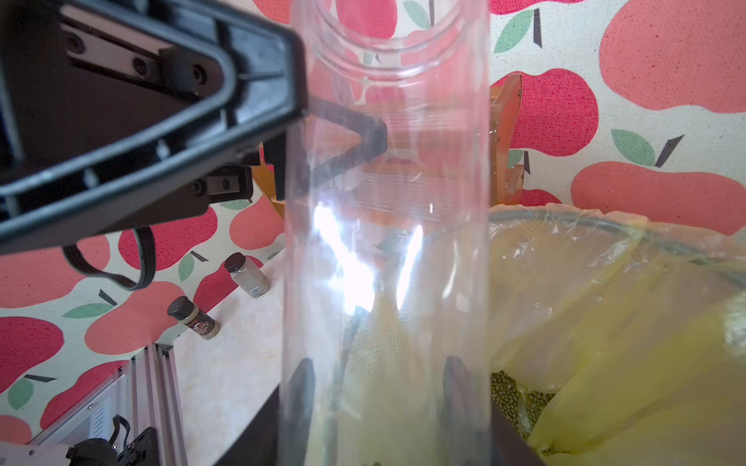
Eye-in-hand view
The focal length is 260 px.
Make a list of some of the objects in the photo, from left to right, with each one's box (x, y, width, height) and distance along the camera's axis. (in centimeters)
spice jar: [167, 296, 53, 43], 53.3 cm
spice jar: [224, 252, 46, 46], 57.6 cm

